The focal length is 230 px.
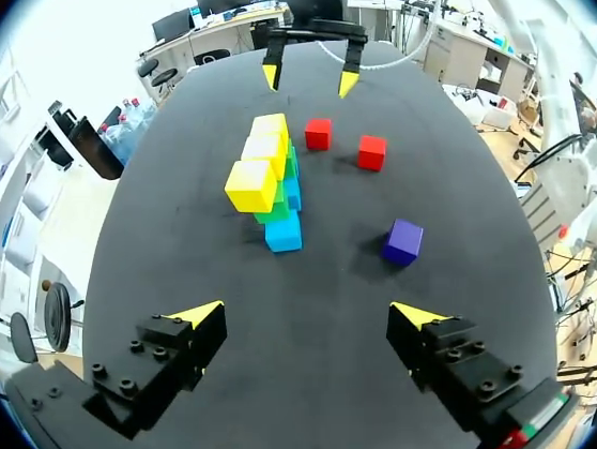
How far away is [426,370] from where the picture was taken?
0.059m

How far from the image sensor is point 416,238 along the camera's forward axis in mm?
185

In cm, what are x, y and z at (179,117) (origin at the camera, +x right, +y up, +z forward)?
(-26.5, 23.5, 40.6)

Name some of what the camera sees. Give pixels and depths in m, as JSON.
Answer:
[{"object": "purple cube", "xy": [403, 242], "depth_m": 0.185}]

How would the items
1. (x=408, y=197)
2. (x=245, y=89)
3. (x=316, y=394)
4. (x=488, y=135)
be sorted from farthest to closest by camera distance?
(x=488, y=135) → (x=245, y=89) → (x=408, y=197) → (x=316, y=394)

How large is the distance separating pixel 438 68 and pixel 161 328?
7.380ft

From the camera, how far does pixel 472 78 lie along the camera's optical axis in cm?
120.1

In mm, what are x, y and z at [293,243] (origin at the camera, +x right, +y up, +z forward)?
(-5, -18, 214)

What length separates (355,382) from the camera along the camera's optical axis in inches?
6.23

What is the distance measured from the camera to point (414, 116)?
12.41 inches

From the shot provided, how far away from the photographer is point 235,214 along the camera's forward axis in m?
0.258

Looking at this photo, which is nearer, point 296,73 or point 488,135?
point 296,73

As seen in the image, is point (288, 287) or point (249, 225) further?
point (249, 225)

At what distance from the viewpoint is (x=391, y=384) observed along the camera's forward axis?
151mm

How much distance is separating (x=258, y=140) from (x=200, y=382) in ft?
0.779

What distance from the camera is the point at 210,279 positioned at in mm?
222

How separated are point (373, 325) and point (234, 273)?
14.5cm

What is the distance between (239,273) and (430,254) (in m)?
0.200
